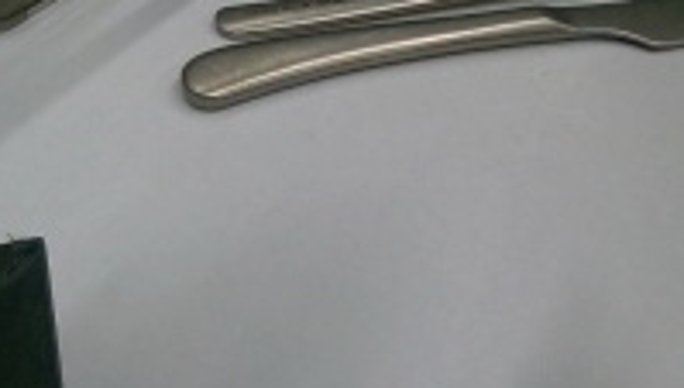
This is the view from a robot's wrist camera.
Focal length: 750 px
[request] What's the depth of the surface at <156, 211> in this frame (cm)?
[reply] Estimated at 17.2 cm.
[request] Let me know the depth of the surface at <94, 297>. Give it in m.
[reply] Around 0.155 m.
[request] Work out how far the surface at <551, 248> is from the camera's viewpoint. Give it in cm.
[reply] I'd estimate 17.1 cm.
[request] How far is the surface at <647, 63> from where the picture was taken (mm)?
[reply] Close to 220 mm.
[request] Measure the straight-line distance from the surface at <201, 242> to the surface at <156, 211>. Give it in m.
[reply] ~0.014 m
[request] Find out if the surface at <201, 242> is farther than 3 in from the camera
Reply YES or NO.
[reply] YES
